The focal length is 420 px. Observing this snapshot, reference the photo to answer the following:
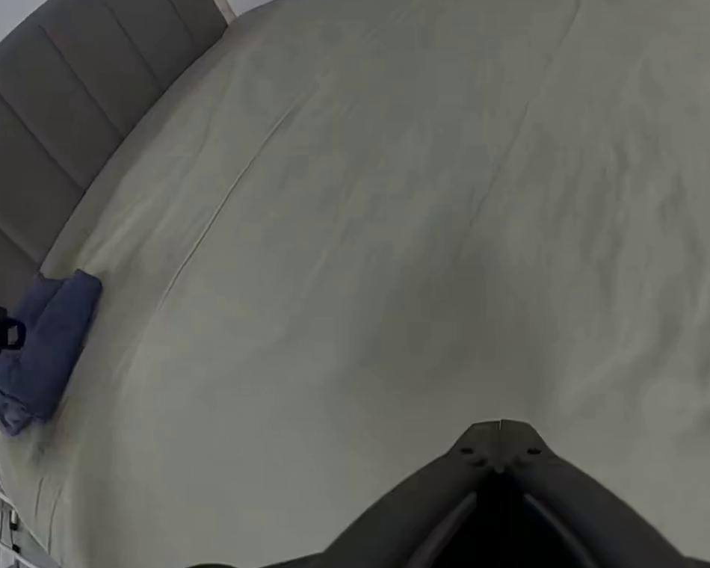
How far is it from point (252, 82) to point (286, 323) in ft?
1.50

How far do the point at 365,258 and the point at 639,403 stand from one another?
19.6 centimetres

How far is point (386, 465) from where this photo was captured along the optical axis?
21.4cm

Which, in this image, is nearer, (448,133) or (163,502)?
(163,502)

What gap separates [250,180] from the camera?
0.43 m

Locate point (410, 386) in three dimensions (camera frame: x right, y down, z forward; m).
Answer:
(0.029, 0.056, 0.231)

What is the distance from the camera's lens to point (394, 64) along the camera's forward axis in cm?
43.6

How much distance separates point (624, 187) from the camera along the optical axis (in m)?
0.22

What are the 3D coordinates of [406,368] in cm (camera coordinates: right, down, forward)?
(2.8, 4.8, 23.7)

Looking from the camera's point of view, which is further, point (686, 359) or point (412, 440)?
point (412, 440)

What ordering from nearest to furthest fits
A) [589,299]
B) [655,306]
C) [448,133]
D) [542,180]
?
1. [655,306]
2. [589,299]
3. [542,180]
4. [448,133]

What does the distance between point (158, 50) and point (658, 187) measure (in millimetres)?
1058

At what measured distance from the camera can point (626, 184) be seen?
22.3 centimetres

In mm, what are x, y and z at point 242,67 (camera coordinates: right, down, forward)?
(-218, -360, 678)

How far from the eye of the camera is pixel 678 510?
13.2cm

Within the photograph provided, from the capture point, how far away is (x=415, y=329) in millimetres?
247

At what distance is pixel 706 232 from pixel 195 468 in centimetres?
36.5

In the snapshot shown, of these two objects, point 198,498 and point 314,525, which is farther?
point 198,498

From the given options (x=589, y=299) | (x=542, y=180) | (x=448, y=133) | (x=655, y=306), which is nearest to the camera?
(x=655, y=306)

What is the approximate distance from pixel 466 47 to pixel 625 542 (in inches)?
18.06

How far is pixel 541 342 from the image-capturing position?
20.5cm

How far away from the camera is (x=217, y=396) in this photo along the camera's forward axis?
0.979 feet

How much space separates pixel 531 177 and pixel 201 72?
800 mm
